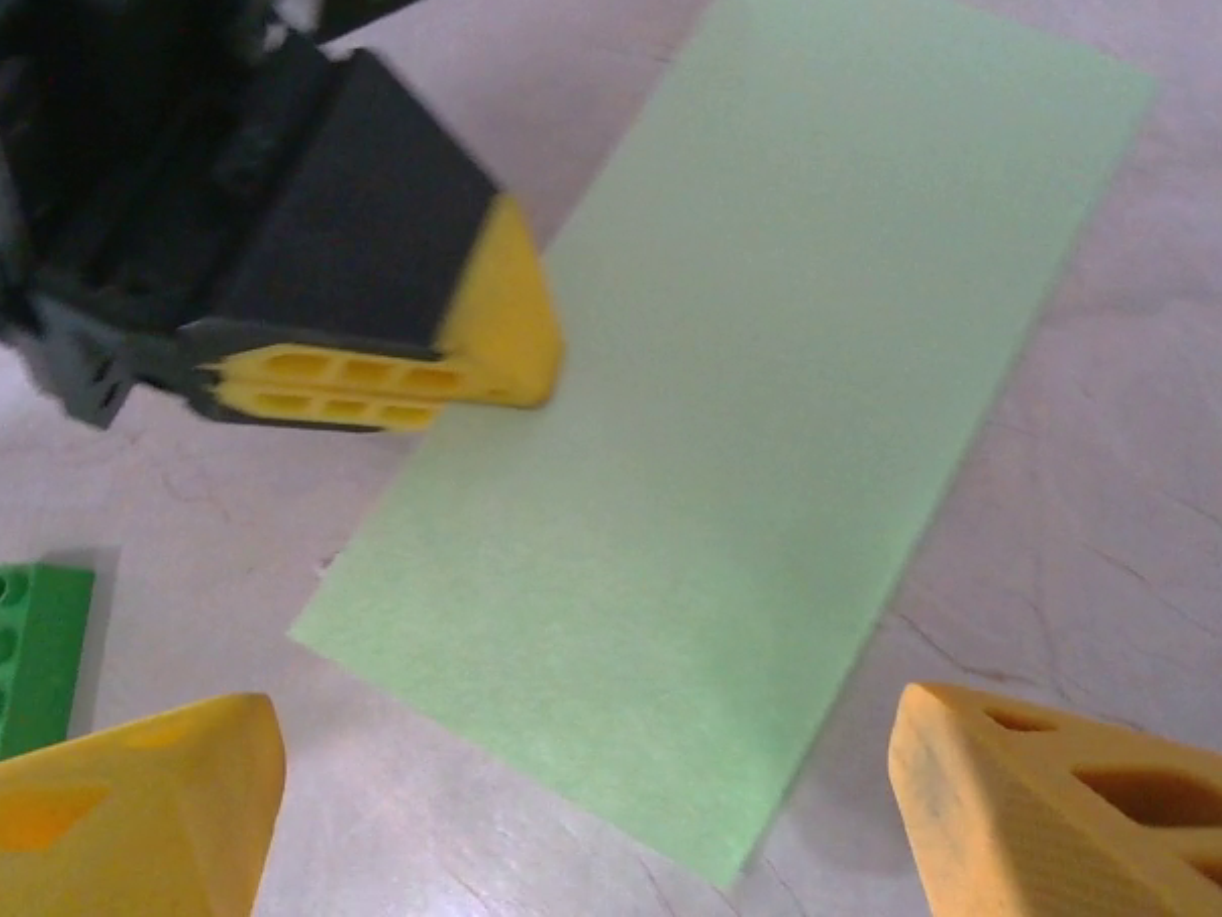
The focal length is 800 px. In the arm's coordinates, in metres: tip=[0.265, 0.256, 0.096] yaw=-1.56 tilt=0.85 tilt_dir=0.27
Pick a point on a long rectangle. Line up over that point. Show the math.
Long rectangle: at (744, 394)
Spot straight below the gripper: (689, 730)
Error right in the image ~ 0.017 m
Error up in the image ~ 0.071 m
Image right, in the arm's axes = (cos(yaw), sin(yaw)) = (cos(-1.56), sin(-1.56)) = (0.011, -1.000)
Image up, in the arm's axes = (-sin(yaw), cos(yaw)) = (1.000, 0.011)
Move = error right * image right + error up * image up = 0.017 * (0.011, -1.000) + 0.071 * (1.000, 0.011) = (0.071, -0.016) m
New position = tip + move = (0.265, 0.256) + (0.071, -0.016) = (0.336, 0.240) m
Length of the move = sqrt(0.071**2 + (-0.016)**2) = 0.073 m
Lined up before the move (within 0.02 m)? 0.073 >= 0.02, so no
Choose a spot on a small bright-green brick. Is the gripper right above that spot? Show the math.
Small bright-green brick: at (7, 637)
Spot straight below the gripper: (689, 730)
Error right in the image ~ -0.188 m
Error up in the image ~ 0.025 m
Image right, in the arm's axes = (cos(yaw), sin(yaw)) = (cos(-1.56), sin(-1.56)) = (0.011, -1.000)
Image up, in the arm's axes = (-sin(yaw), cos(yaw)) = (1.000, 0.011)
Move = error right * image right + error up * image up = -0.188 * (0.011, -1.000) + 0.025 * (1.000, 0.011) = (0.023, 0.188) m
New position = tip + move = (0.265, 0.256) + (0.023, 0.188) = (0.288, 0.444) m
Length of the move = sqrt(0.023**2 + 0.188**2) = 0.189 m
Lined up (within 0.02 m)? 0.189 >= 0.02, so no
